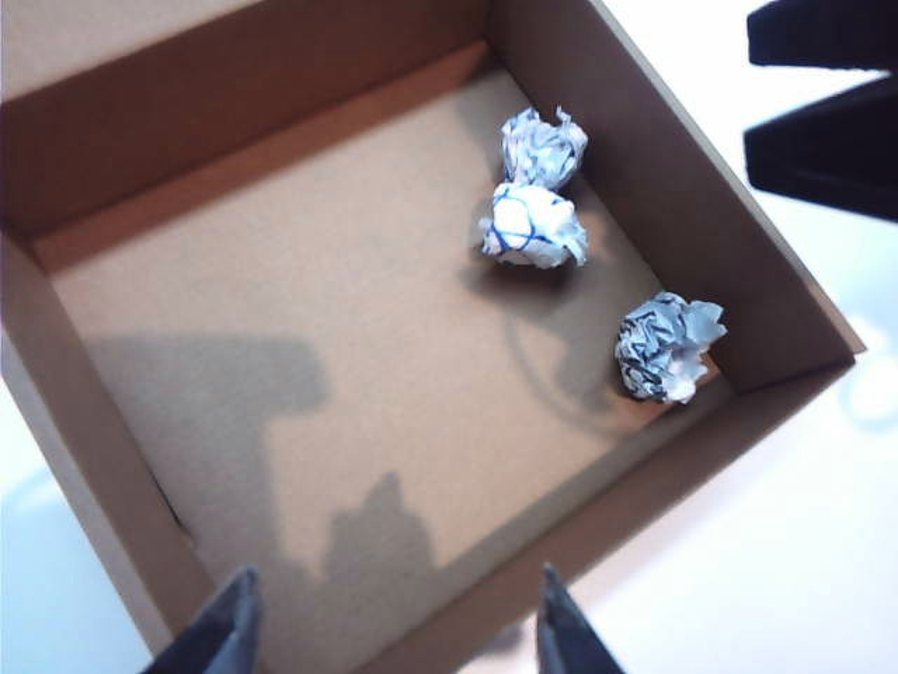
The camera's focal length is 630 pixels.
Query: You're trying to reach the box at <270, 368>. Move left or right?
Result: left
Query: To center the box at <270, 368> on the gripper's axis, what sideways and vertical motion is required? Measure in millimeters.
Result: 60 millimeters left, 40 millimeters down
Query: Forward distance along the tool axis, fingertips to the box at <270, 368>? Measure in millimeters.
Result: ~127 millimeters
